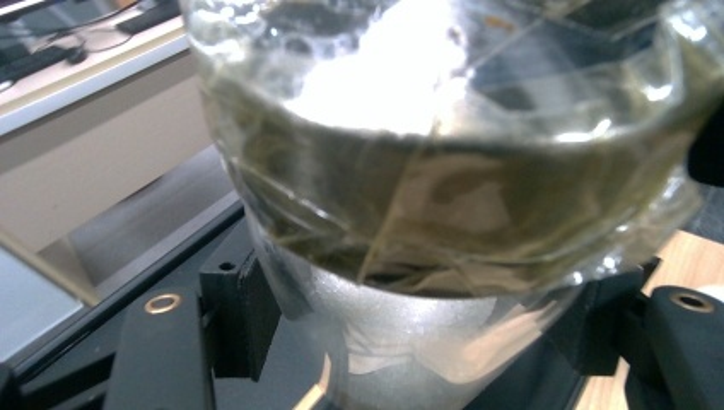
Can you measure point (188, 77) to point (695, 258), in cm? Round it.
132

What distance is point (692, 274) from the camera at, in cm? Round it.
41

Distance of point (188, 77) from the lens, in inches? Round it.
47

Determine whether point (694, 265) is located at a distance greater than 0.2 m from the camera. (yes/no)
Yes.

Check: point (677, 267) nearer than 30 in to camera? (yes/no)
Yes.

